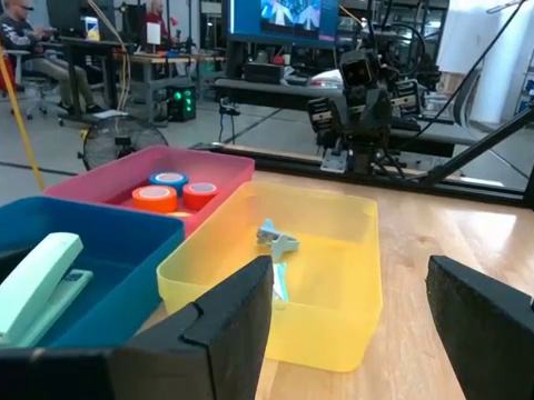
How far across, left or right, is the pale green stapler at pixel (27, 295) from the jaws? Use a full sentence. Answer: The arm's lateral step to align the jaws with the pale green stapler at pixel (27, 295) is 233 millimeters left.
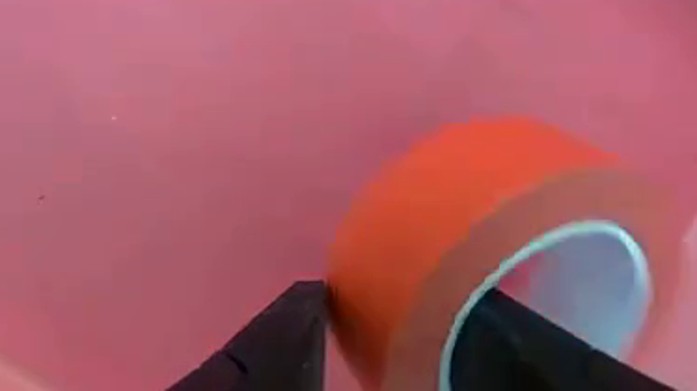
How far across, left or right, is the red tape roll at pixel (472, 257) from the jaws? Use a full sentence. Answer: The arm's lateral step to align the jaws with the red tape roll at pixel (472, 257) is 12 millimeters right.
